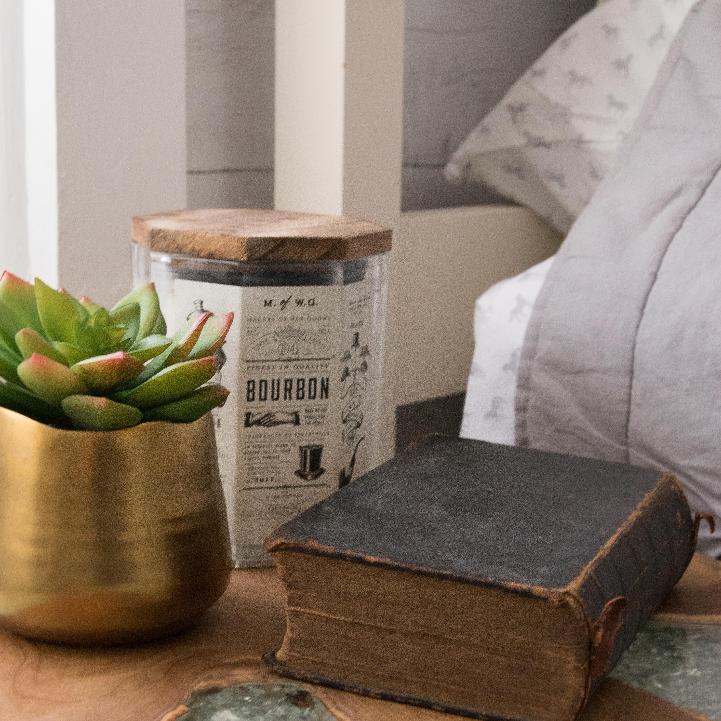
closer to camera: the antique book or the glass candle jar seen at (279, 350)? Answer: The antique book.
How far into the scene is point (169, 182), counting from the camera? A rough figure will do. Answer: 852 millimeters.
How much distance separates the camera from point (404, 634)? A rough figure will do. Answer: 552 millimeters.
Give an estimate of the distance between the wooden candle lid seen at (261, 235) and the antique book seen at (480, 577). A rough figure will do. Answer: 176 millimeters.
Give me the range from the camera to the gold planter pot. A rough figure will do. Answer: 565 millimeters.
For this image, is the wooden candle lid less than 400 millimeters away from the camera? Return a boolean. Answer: False
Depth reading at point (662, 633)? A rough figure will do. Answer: 609 millimeters.
